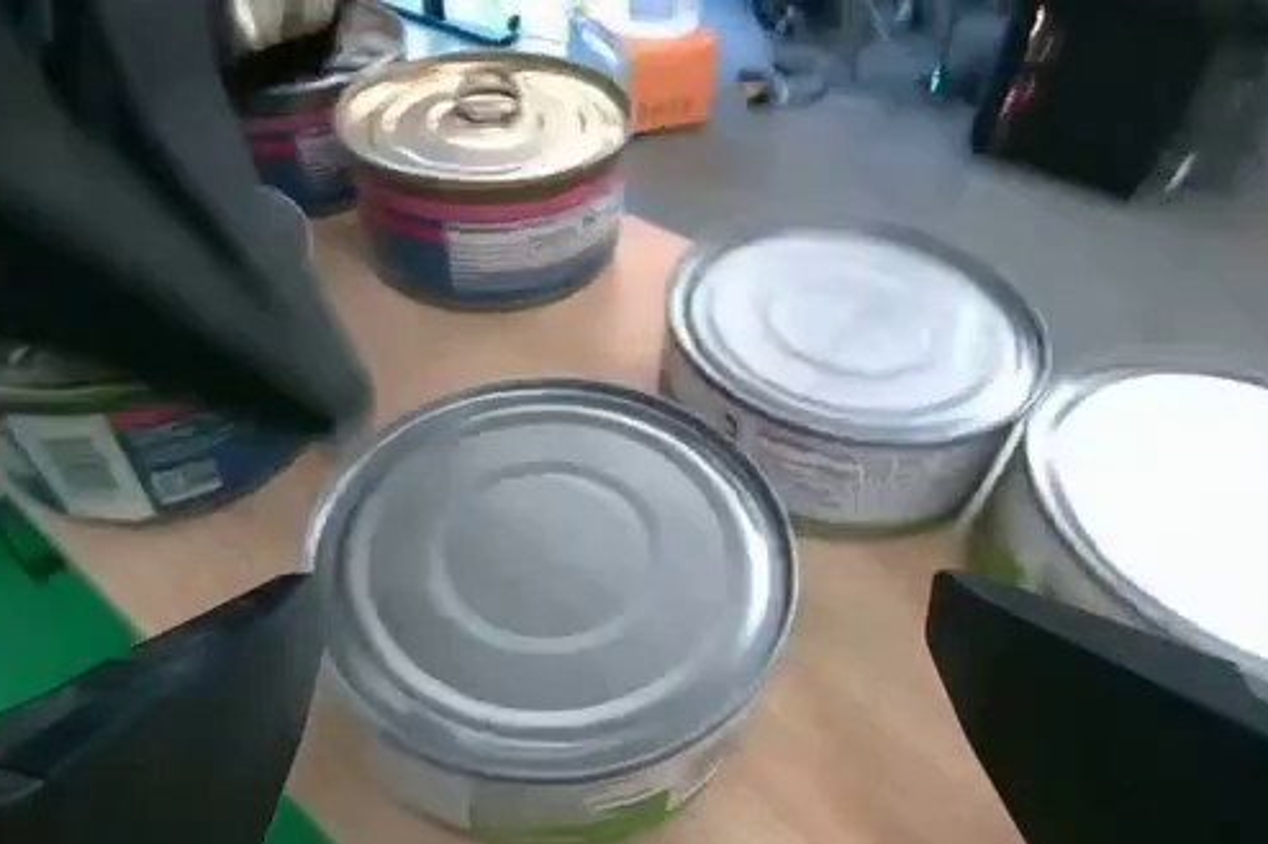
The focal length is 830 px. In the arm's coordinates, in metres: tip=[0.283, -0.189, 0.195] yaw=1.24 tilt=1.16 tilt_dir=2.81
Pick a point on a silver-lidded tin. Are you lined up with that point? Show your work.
Silver-lidded tin: at (555, 591)
Spot straight below the gripper: (630, 680)
Error right in the picture ≈ -0.011 m
Error up in the picture ≈ 0.015 m
Picture right, in the arm's axes = (cos(yaw), sin(yaw)) = (cos(1.24), sin(1.24)) = (0.325, 0.946)
Picture up, in the arm's axes = (-sin(yaw), cos(yaw)) = (-0.946, 0.325)
Move = error right * picture right + error up * picture up = -0.011 * (0.325, 0.946) + 0.015 * (-0.946, 0.325) = (-0.018, -0.006) m
New position = tip + move = (0.283, -0.189) + (-0.018, -0.006) = (0.265, -0.195) m
Distance to move = sqrt((-0.018)^2 + (-0.006)^2) = 0.019 m
Lined up (within 0.02 m)? 0.019 < 0.02, so yes
